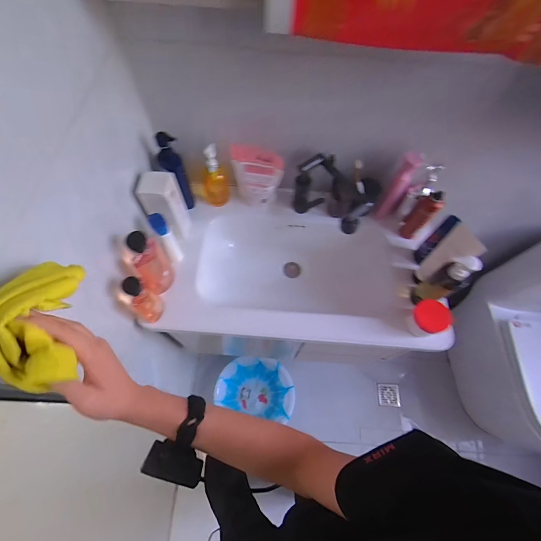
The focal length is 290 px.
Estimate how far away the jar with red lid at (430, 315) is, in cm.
71.8
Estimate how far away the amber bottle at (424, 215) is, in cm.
81.4
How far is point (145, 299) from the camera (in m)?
0.64
